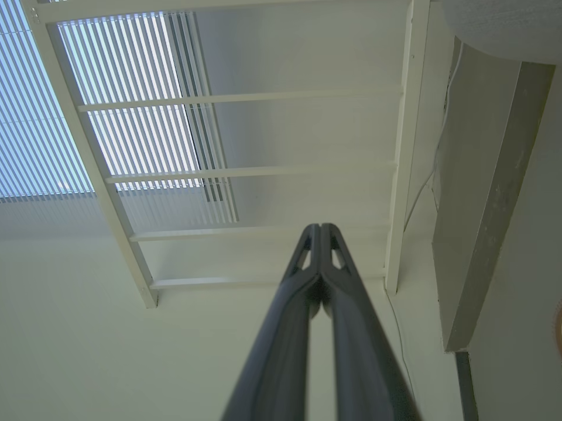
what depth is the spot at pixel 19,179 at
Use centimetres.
122 cm.
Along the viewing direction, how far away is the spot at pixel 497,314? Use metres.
0.72 m.
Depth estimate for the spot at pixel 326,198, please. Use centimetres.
107 cm.
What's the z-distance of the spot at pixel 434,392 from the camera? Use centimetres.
87 cm.
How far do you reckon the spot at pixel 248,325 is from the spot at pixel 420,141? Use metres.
0.87 m.
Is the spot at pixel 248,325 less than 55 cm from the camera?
Nope.
